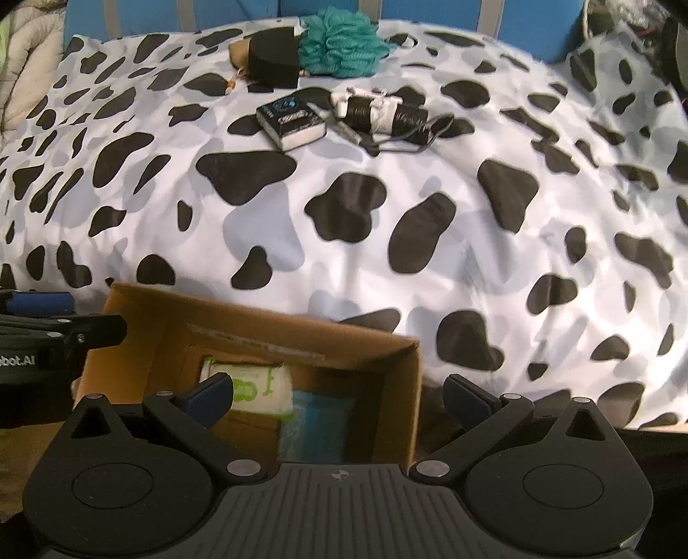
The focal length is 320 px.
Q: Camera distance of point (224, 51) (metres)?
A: Approximately 0.397 m
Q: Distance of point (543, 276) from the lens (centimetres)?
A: Approximately 23.9 cm
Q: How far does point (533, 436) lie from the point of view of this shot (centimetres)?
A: Approximately 7.4 cm
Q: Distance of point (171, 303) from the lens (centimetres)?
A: Approximately 23.8 cm
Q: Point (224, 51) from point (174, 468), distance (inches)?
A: Approximately 23.3 in
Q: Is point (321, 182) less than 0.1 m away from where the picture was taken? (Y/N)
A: N
